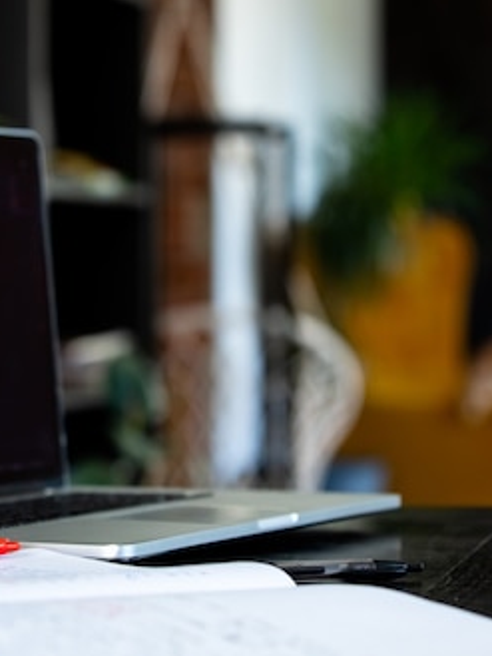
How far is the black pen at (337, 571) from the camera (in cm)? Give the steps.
Edge pixels: (283, 571), (423, 569)
Real span across the line of sight ≈ 6.9 cm
Span in pixels = √((423 − 283)² + (571 − 569)²) = 140 px
Focal length ≈ 1940 px
Distance = focal length × real span ÷ span in pixels = 1940 × 6.9 ÷ 140 = 95.6 cm
